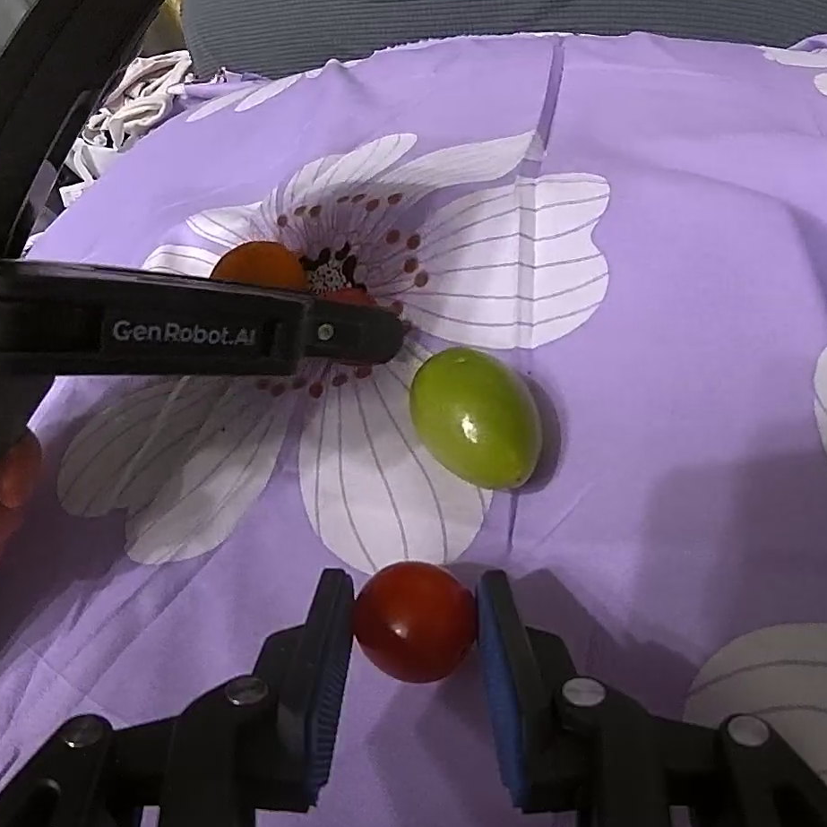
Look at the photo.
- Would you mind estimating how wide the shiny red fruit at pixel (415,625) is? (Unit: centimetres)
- Looks like 2.7 cm.
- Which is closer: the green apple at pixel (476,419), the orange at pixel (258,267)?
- The green apple.
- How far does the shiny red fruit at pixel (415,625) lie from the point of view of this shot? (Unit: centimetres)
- Close to 10.8 cm.
